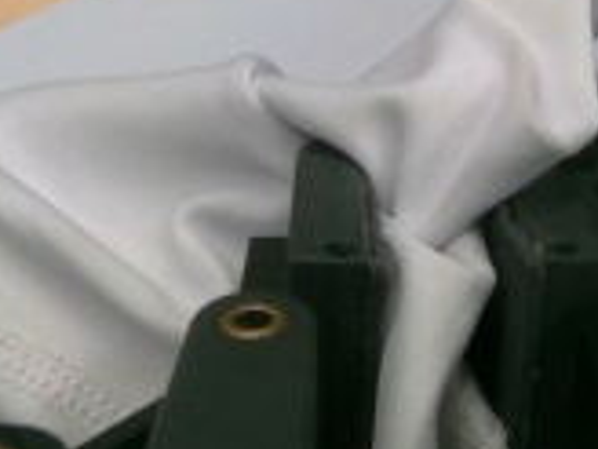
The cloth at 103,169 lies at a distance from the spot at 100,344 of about 2.7 cm.
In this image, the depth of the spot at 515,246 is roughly 8.4 cm.
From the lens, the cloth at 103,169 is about 12.0 cm away.
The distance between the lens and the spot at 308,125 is 9.9 cm.
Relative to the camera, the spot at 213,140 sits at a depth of 11.3 cm.
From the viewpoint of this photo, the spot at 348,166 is 9.6 cm away.
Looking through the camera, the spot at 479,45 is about 9.5 cm away.
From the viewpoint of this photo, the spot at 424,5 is 41.7 cm away.
